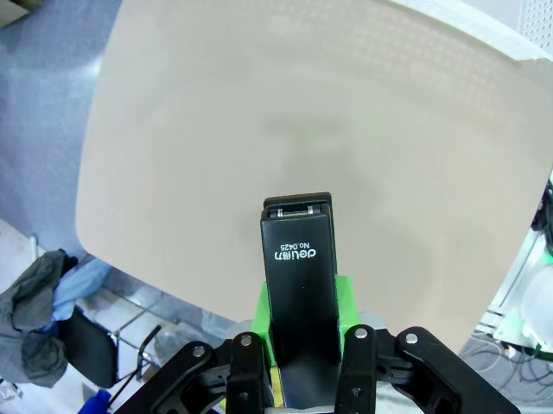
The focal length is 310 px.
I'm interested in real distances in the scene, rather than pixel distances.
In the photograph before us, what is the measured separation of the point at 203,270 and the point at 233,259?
47 mm

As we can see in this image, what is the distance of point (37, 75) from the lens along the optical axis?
4.531 ft

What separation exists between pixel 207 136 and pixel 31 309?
1.341 meters

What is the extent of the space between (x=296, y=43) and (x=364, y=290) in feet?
0.968

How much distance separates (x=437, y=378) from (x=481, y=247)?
317 millimetres

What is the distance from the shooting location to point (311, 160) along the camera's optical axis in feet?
1.100

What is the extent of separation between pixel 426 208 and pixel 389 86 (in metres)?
0.140

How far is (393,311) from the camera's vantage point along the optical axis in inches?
14.29

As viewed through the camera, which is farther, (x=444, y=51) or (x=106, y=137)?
(x=106, y=137)

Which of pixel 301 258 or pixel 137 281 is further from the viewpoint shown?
pixel 137 281

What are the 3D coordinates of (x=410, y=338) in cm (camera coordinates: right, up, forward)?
(4.7, -4.5, 9.7)

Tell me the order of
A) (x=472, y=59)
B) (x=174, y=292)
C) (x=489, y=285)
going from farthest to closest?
(x=174, y=292) > (x=489, y=285) > (x=472, y=59)

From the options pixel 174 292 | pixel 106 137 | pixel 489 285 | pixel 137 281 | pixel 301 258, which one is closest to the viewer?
pixel 301 258

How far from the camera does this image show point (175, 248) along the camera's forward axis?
39.2 cm

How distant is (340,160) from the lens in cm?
33.0

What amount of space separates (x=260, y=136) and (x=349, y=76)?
11.7 cm

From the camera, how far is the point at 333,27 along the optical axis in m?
0.293

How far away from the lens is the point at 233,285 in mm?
390

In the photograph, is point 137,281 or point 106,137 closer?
point 106,137

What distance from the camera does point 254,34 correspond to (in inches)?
12.16

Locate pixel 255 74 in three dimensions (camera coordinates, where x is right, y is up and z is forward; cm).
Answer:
(-2.4, 15.0, 32.1)

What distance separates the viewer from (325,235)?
11.8cm

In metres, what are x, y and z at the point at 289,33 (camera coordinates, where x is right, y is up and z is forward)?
(0.014, 0.195, 0.303)
